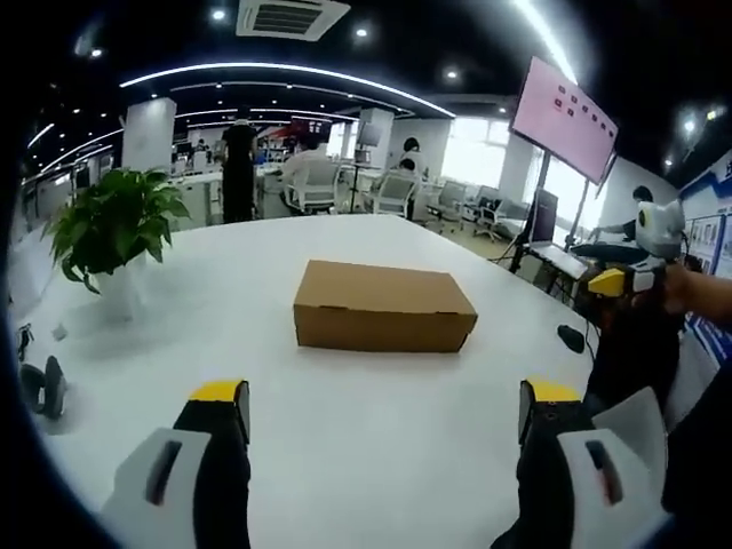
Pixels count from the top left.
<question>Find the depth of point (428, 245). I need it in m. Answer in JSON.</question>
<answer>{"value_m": 0.934}</answer>
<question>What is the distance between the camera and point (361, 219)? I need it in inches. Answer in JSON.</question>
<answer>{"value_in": 44.2}</answer>
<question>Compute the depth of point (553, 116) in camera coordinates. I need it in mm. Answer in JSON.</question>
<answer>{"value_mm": 560}</answer>
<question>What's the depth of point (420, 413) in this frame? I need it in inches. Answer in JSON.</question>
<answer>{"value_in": 11.7}</answer>
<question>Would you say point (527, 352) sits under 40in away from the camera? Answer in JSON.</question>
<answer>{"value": true}</answer>
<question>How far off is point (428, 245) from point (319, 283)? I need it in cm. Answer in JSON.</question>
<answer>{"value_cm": 63.2}</answer>
